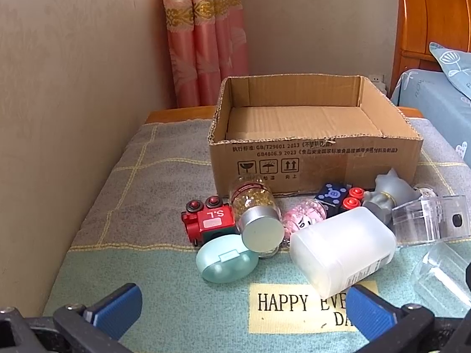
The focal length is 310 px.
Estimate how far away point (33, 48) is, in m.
0.249
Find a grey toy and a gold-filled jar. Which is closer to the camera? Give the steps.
Grey toy: at (391, 193), depth ~ 31.6 cm
Gold-filled jar: at (256, 212), depth ~ 28.2 cm
Compare the depths: 28.2 < 31.6
Closer: gold-filled jar
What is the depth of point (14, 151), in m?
0.242
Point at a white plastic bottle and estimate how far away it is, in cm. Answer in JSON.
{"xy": [337, 251], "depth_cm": 25.6}
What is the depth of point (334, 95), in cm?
53.0
